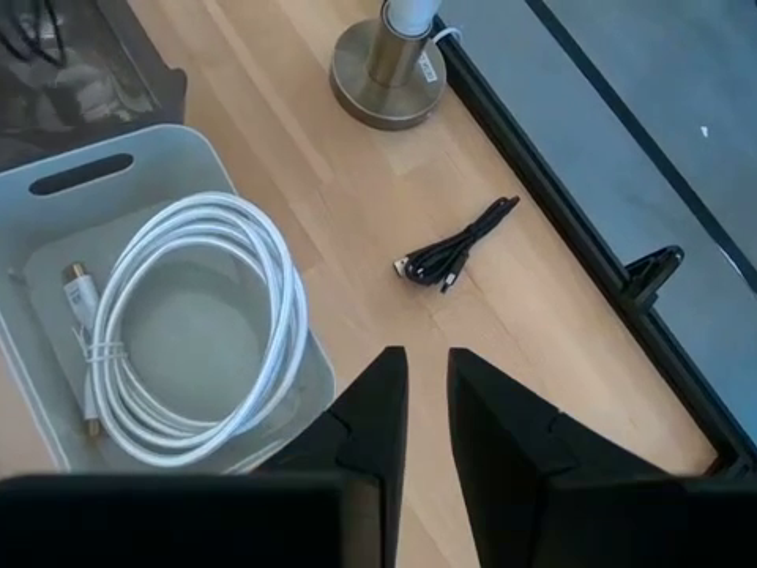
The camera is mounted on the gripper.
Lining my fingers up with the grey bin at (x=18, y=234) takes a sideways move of 0.224 m left.
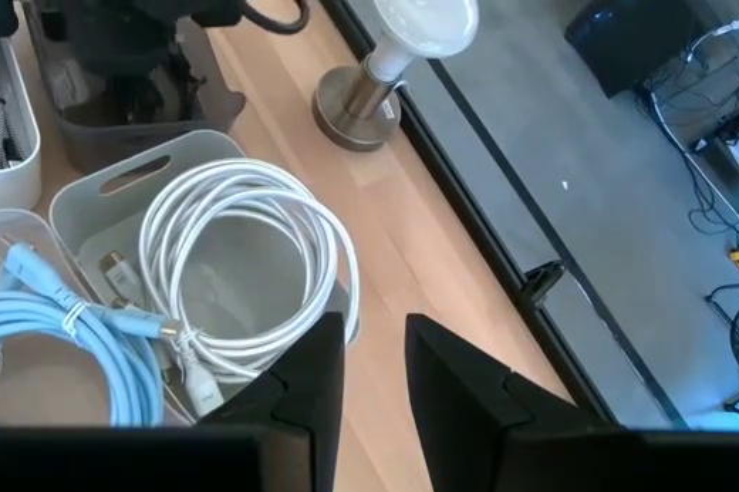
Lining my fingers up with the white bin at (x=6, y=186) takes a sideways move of 0.220 m left.
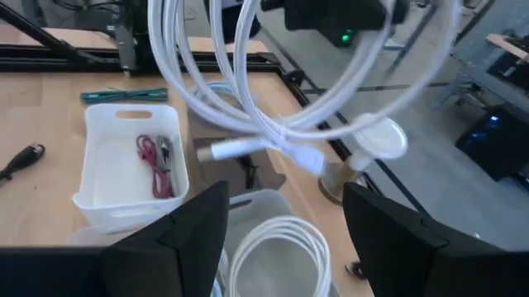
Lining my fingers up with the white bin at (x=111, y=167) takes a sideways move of 0.264 m left.
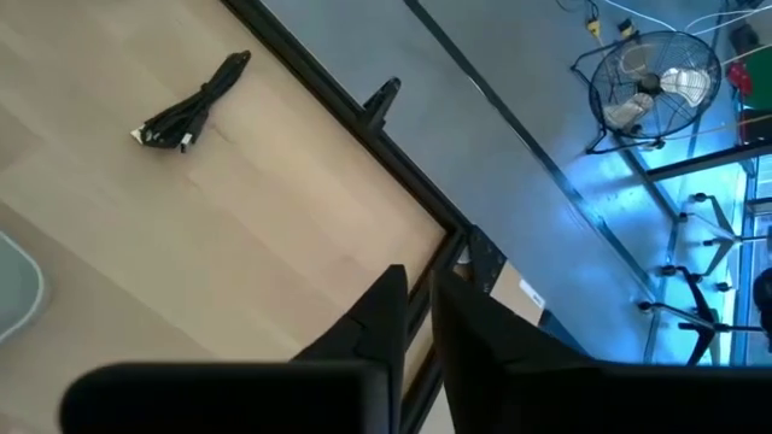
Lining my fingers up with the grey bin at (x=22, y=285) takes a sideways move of 0.199 m left.
